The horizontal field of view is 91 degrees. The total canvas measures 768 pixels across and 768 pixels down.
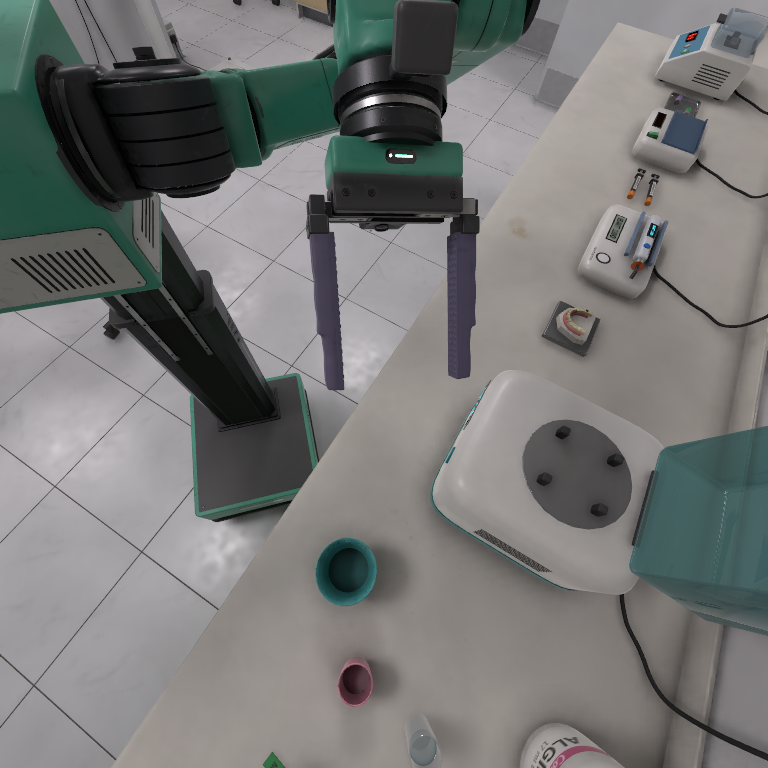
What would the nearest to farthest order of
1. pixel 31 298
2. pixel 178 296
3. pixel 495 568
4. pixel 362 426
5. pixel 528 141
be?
pixel 31 298
pixel 495 568
pixel 362 426
pixel 178 296
pixel 528 141

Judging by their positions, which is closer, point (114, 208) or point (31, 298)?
point (114, 208)

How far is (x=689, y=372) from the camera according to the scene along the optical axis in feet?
2.428

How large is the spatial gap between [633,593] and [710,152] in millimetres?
1193

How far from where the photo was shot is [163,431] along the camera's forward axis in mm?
1538

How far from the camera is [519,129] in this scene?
99.07 inches

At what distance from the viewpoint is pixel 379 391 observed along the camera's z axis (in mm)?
693

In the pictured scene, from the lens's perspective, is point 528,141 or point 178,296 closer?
point 178,296

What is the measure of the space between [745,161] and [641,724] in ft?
4.448

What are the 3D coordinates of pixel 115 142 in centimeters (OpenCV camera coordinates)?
(-23.7, -21.3, 33.3)

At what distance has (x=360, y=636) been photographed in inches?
20.91

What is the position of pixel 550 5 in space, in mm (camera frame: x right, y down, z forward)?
(1187, -2697, 2692)

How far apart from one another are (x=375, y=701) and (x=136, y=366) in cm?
165.4

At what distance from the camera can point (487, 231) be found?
879 mm

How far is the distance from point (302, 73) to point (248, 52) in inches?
130.38

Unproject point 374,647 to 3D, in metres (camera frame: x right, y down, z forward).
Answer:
(-0.013, 0.367, 0.526)

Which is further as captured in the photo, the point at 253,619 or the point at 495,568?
the point at 495,568

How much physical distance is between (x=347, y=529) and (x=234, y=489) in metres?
0.770

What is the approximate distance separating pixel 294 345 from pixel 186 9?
10.740 feet

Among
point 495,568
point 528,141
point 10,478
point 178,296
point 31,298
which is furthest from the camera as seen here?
point 528,141

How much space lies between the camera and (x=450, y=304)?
271mm

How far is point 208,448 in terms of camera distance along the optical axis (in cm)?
127.4

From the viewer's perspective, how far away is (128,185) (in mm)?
352
